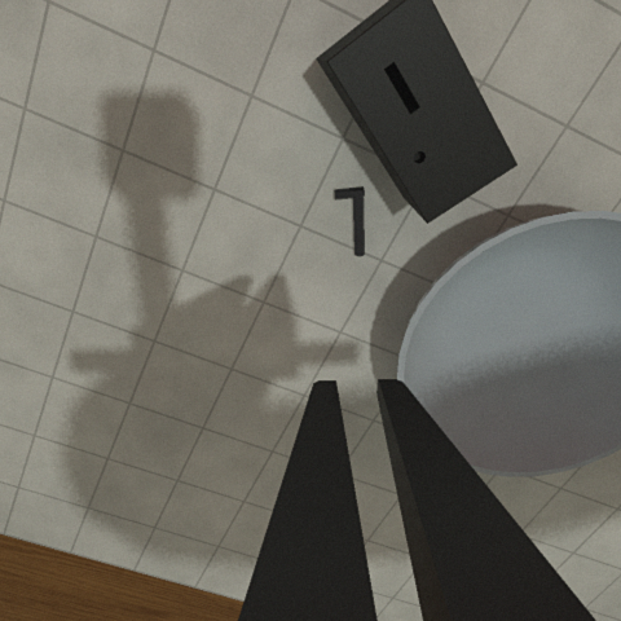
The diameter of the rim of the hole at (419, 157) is 0.004 m.
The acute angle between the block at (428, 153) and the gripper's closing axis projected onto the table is 56 degrees.
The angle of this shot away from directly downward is 27 degrees.
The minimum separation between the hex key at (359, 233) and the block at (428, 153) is 0.012 m.
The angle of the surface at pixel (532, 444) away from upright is 30 degrees.
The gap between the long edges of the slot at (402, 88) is 0.004 m.
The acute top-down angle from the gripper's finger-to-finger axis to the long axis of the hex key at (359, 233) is 87 degrees.
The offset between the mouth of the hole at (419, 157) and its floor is 0.005 m.
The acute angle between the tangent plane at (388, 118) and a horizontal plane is 0 degrees.
